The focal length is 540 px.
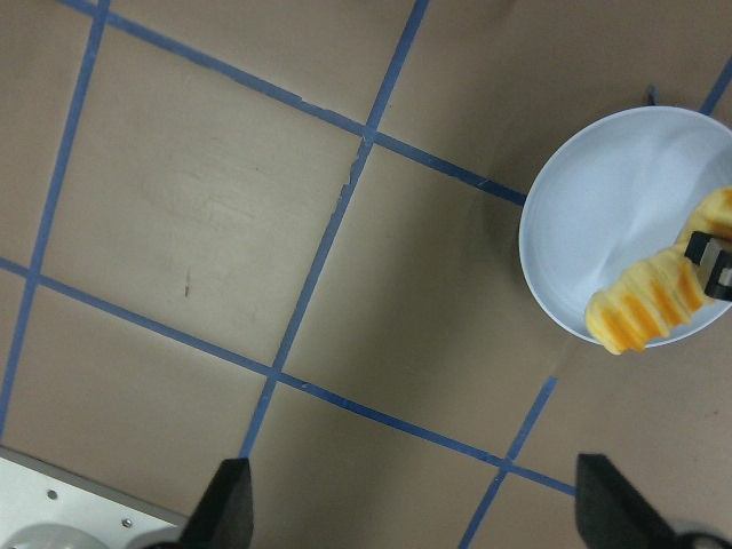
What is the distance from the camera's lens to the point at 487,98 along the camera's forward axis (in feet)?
1.432

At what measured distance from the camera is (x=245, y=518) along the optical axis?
0.423 ft

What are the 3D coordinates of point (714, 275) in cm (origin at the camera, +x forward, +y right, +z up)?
(34.5, 21.9, -0.1)

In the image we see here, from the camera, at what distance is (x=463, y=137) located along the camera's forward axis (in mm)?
447

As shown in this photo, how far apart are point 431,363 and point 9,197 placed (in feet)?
1.364

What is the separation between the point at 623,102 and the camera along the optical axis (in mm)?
431

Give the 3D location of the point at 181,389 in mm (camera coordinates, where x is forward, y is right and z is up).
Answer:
(527, -191, -115)

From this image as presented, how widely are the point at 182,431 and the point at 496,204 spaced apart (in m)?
0.382

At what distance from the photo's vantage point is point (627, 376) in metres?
0.505

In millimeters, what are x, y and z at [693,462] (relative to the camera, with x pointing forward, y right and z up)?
(531, 317, -189)

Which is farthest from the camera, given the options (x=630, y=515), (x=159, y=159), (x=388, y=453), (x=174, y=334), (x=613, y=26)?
(x=388, y=453)

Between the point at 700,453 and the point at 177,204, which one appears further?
the point at 700,453

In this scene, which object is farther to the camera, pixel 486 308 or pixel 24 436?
pixel 24 436

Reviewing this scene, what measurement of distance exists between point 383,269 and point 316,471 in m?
0.229

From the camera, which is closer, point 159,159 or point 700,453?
point 159,159

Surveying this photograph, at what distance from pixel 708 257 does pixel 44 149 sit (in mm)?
530

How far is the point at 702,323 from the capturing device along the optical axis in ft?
1.520

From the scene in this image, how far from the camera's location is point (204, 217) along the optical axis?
47.7 cm

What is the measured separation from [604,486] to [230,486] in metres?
0.084

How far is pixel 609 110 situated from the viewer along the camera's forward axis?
1.424ft

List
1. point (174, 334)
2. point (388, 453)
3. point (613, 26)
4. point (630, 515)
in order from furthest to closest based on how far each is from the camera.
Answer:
1. point (388, 453)
2. point (174, 334)
3. point (613, 26)
4. point (630, 515)

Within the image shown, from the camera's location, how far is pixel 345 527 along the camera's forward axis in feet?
1.878

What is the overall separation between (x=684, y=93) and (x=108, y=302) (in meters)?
0.534
